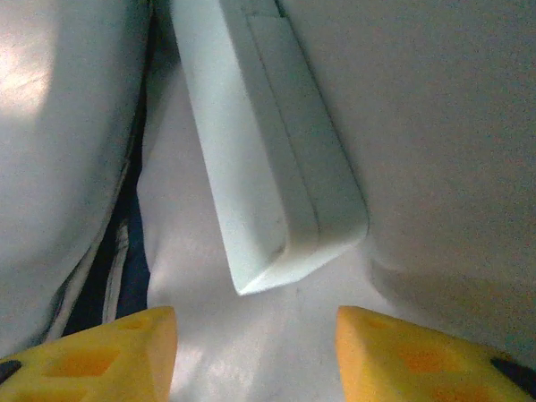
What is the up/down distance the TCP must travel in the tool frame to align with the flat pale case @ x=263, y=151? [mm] Move 42 millimeters up.
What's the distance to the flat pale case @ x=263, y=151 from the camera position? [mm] It's 89 millimeters away.
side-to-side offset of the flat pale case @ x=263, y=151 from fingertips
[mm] Roughly 2 millimeters to the right.
